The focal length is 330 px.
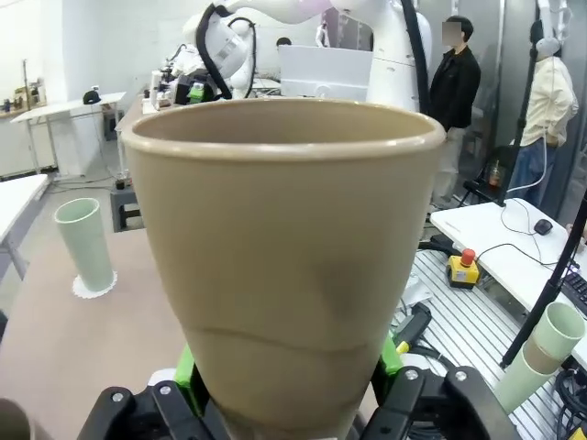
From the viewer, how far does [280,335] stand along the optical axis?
68mm

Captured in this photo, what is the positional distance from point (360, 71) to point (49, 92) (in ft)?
10.240

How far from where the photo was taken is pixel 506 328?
0.681m

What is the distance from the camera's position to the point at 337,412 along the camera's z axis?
9.4cm

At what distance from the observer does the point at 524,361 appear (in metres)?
0.421

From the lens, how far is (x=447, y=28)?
6.732ft

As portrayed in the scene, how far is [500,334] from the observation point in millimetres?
667

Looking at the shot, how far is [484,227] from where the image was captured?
0.968 m

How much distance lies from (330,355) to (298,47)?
2.170 meters

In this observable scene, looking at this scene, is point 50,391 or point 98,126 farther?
point 98,126

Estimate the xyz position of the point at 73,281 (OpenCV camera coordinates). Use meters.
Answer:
(-0.427, 0.115, 0.547)

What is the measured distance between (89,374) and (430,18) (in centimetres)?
387.8

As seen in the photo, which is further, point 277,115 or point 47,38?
point 47,38

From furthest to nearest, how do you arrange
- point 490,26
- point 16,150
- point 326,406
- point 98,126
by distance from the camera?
point 98,126 > point 16,150 > point 490,26 > point 326,406

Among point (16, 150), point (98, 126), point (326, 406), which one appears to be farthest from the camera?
point (98, 126)

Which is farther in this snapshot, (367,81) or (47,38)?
(47,38)

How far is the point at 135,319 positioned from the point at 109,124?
4282 mm

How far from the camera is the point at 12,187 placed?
0.929m

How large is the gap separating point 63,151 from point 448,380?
3.984 m

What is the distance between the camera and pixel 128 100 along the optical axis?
433.1cm

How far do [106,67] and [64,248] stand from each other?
15.337ft

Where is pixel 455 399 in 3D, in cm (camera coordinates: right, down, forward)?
(4.8, 5.2, 8.0)

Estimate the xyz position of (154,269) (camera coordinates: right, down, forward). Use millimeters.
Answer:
(-267, 89, 607)
